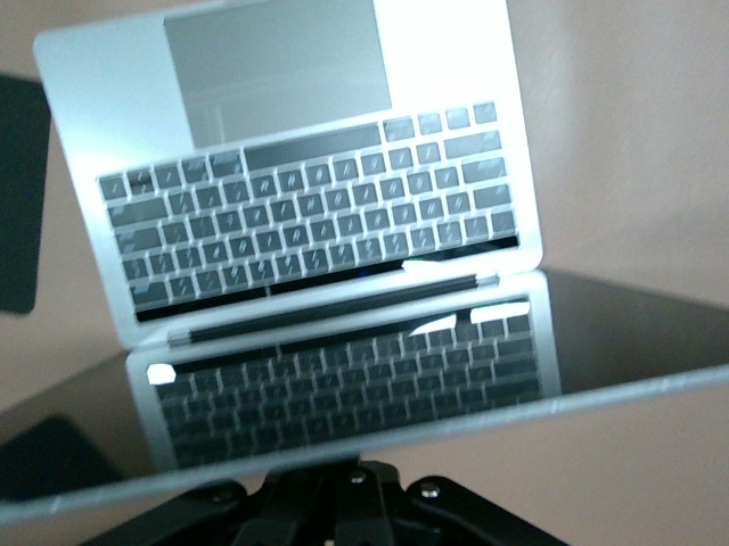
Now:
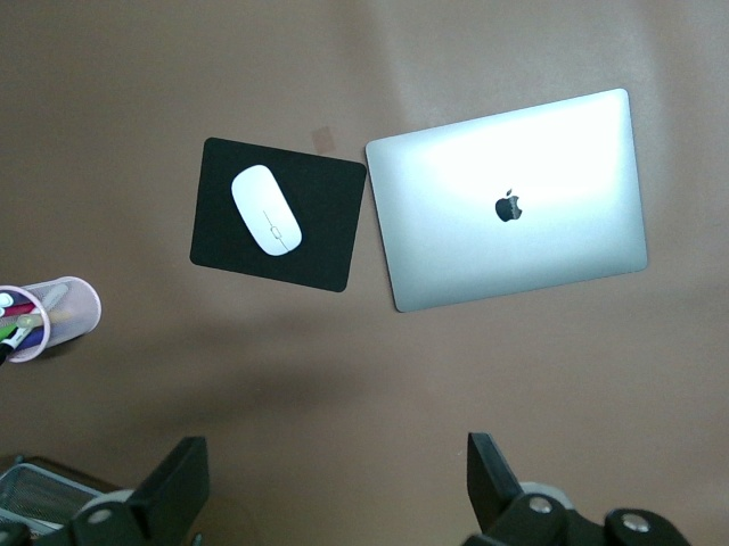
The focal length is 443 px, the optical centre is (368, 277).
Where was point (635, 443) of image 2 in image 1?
out of view
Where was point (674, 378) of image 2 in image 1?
[590, 442]
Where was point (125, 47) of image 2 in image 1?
out of view
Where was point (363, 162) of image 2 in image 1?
[36, 75]
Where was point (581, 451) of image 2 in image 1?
out of view
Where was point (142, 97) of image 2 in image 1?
out of view
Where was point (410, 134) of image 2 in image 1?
[120, 25]
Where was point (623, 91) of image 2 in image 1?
out of view
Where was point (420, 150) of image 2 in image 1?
[141, 55]
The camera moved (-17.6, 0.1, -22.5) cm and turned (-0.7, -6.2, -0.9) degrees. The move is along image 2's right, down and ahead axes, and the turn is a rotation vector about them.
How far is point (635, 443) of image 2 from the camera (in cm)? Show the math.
In image 1: out of view, so can't triangulate
Depth by eye ≈ 55.6 cm
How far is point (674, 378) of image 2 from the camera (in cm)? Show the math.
In image 1: (590, 442)
Lens distortion: small
Corrected for the turn = (590, 442) rotated by (0.7, 6.2, 0.9) degrees = (650, 450)
Shift in y = 450 - 378 = 72 px
Pixels from centre = 450 - 277 = 173 px
Depth = (focal length * move down - pixels from centre * move ahead) / shift = (443 * 0.1 - 173 * (-22.5)) / 72 = (44.3 - (-3892.5)) / 72 = 3936.8 / 72 = 54.7 cm
